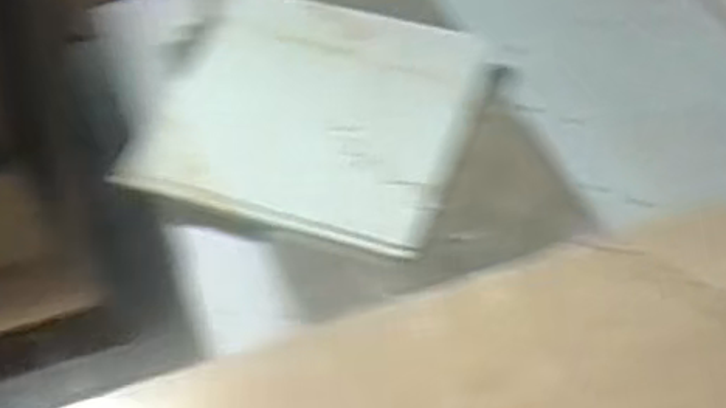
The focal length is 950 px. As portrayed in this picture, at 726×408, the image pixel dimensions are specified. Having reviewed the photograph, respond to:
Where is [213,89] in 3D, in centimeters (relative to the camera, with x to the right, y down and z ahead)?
(-23.2, -17.8, 147.0)

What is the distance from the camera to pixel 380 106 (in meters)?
1.423

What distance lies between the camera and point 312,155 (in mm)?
1368

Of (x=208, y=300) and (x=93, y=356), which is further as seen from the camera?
(x=93, y=356)

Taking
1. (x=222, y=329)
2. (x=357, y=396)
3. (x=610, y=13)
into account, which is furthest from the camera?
(x=610, y=13)

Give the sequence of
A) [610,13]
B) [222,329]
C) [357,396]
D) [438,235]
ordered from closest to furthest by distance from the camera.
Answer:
[357,396]
[438,235]
[222,329]
[610,13]

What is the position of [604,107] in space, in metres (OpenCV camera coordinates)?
(0.389, -0.155, 1.545)

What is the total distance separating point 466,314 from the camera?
62.4 centimetres

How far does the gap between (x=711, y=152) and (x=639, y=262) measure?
85.8 cm

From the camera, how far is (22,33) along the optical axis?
69.43 inches

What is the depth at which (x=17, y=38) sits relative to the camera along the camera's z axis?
1.759m

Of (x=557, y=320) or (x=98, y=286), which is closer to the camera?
(x=557, y=320)

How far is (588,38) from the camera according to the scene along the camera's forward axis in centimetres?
159.3

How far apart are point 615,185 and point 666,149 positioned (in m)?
0.104

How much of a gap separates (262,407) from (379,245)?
65.2 centimetres

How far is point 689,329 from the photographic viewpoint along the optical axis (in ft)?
2.056

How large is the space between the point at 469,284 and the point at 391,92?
82.9 cm

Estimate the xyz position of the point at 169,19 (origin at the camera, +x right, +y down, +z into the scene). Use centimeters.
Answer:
(-32.7, -31.2, 160.0)

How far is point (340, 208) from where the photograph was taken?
1301 millimetres

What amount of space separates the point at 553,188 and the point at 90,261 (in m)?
0.851

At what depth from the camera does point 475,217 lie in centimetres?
129.0

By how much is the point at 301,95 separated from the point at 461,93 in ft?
0.793

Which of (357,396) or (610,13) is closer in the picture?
(357,396)
